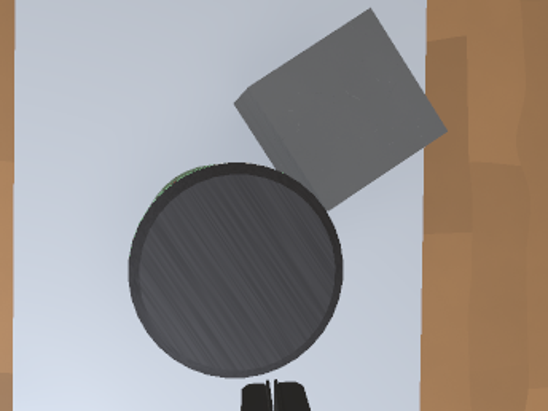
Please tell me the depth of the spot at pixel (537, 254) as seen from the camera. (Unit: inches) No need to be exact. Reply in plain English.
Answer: Looking through the camera, the spot at pixel (537, 254) is about 13 inches away.
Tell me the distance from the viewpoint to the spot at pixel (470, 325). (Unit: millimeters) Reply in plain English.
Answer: From the lens, the spot at pixel (470, 325) is about 336 millimeters away.
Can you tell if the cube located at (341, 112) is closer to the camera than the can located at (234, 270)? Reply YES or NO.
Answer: NO
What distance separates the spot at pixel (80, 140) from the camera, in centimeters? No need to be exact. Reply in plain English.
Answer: The spot at pixel (80, 140) lies at roughly 29 centimeters from the camera.
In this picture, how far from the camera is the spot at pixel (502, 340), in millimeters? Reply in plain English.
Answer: From where the picture was taken, the spot at pixel (502, 340) is about 339 millimeters away.
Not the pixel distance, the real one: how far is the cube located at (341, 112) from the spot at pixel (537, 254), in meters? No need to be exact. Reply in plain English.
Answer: The estimated distance from the spot at pixel (537, 254) to the cube located at (341, 112) is 0.16 meters.
